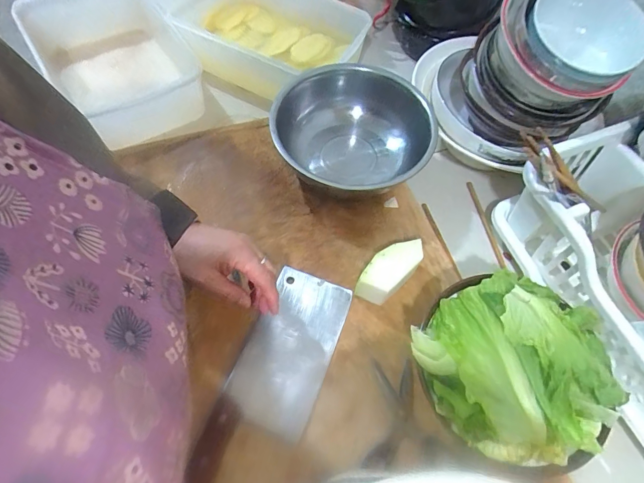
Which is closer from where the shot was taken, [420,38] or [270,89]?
[270,89]

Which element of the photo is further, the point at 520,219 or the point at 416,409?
the point at 520,219

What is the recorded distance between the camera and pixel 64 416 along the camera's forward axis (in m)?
0.149

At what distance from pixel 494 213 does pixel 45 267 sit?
54.5 centimetres

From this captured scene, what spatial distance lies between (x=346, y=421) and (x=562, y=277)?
1.118 ft

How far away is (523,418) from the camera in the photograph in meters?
0.365

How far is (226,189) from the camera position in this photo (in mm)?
579

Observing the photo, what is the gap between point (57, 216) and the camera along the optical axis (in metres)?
0.189

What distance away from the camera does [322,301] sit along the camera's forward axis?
19.85 inches

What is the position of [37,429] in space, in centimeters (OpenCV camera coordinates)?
(-10.3, 6.8, 14.0)

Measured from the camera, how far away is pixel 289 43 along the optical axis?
81.6 centimetres

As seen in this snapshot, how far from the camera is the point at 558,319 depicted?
1.270ft

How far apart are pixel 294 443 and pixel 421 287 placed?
0.251 metres

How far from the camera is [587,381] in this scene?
36.3cm

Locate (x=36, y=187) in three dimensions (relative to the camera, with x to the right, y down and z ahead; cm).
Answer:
(-13.6, -2.6, 18.4)

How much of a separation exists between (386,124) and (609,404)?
1.523 ft

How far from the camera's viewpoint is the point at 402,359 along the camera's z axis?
18.76 inches

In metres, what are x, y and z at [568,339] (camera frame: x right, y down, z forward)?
(0.240, 0.095, 0.378)

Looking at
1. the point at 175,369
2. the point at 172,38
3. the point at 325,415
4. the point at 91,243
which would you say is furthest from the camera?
the point at 172,38

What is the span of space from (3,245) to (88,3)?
904 mm

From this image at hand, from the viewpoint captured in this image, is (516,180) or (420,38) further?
(420,38)

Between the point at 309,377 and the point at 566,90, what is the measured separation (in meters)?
0.486

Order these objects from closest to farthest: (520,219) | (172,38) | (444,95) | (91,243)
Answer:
(91,243) < (520,219) < (444,95) < (172,38)
